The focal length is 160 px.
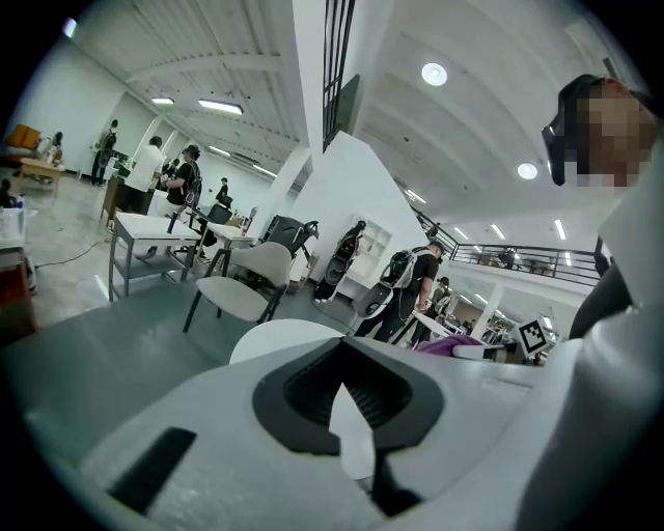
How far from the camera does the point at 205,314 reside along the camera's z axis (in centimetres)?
110.5

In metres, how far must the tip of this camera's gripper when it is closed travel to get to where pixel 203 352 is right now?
1.27

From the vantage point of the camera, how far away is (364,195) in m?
3.50

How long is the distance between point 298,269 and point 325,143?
11.032 feet

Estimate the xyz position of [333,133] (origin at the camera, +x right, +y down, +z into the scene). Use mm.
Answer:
(-80, -3412, 3438)

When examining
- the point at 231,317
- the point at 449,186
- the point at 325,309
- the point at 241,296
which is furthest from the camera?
the point at 449,186

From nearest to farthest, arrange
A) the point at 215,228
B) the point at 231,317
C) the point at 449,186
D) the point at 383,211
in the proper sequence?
1. the point at 231,317
2. the point at 215,228
3. the point at 383,211
4. the point at 449,186

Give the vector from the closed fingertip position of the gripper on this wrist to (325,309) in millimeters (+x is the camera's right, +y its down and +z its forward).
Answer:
(-202, 759, 2522)

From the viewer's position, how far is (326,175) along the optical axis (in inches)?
135.59

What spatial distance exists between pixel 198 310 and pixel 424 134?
704.4cm

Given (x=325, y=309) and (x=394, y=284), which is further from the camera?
(x=325, y=309)

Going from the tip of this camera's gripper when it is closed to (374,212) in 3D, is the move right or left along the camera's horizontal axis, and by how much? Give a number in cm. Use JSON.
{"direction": "right", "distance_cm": 87.0}

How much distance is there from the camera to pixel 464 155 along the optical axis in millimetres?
3755

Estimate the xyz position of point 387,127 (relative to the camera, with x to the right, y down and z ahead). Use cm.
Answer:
(188.5, -503.7, 458.3)

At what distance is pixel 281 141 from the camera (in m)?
2.89

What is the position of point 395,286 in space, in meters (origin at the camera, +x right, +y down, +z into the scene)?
(0.612, 0.250, 1.553)

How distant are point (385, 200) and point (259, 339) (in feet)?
12.56

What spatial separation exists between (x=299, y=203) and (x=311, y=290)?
2.01m

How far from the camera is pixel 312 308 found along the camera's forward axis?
2416 mm

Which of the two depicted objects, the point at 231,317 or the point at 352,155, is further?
the point at 352,155

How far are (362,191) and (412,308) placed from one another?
290.8cm

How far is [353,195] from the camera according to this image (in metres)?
3.49

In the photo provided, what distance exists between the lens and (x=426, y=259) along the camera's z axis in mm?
1539

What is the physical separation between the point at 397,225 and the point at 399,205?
1.645ft

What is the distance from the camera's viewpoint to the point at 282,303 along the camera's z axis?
205.5 centimetres

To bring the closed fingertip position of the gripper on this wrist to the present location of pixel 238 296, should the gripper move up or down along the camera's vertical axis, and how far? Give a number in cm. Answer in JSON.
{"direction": "down", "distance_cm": 16.1}

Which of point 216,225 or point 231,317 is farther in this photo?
point 216,225
